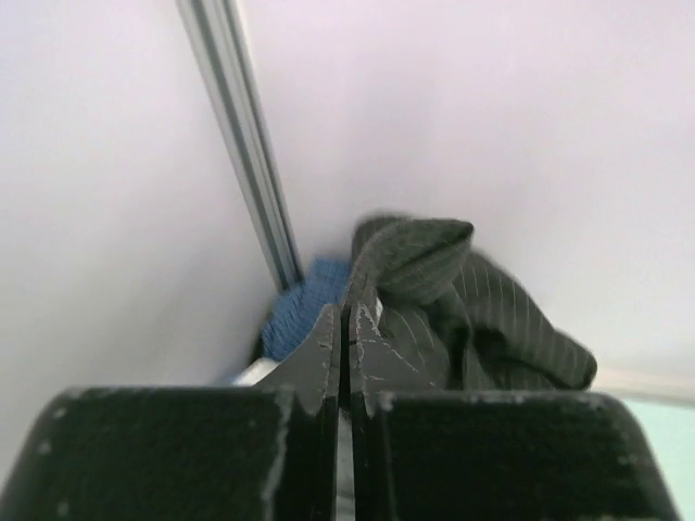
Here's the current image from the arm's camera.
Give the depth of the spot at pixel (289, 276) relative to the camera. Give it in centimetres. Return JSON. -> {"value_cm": 55.4}
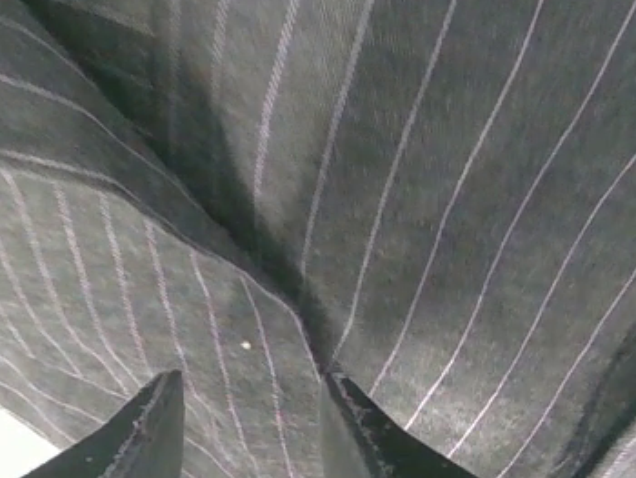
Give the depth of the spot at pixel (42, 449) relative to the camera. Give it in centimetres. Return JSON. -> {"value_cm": 26.0}
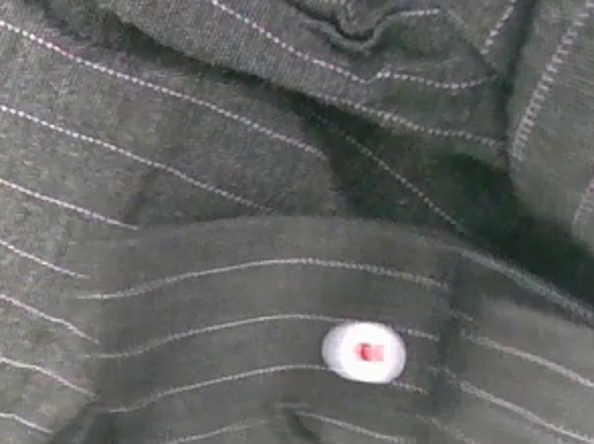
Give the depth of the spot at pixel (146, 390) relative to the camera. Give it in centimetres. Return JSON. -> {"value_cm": 13.9}
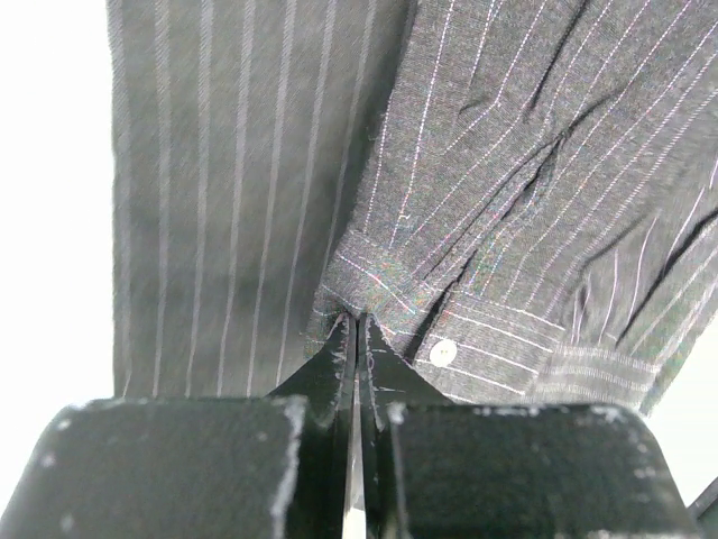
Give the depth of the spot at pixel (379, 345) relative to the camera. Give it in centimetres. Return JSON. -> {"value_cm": 11.0}
